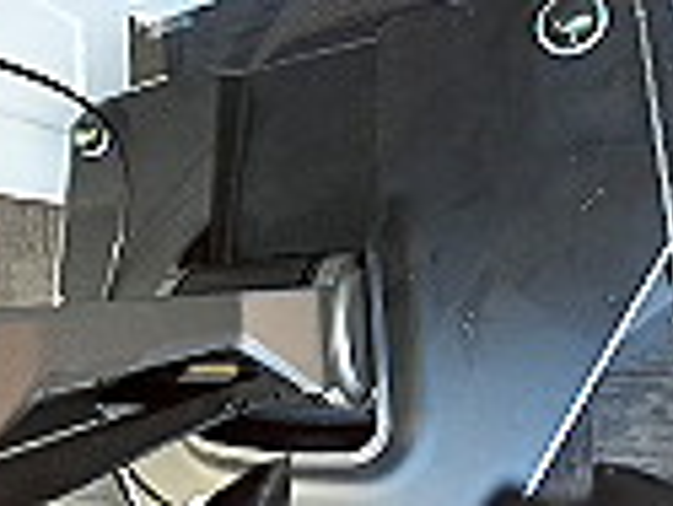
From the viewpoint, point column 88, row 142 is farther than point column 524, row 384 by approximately 22.4 centimeters.
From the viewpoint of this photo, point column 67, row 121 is 72.1 centimeters away.
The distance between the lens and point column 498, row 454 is 36.5 centimeters.
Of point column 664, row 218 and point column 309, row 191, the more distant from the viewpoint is point column 309, row 191.
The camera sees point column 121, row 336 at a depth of 19.9 centimeters.
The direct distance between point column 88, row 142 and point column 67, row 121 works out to 17.6 centimeters.
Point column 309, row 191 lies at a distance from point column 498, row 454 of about 30.7 centimeters.
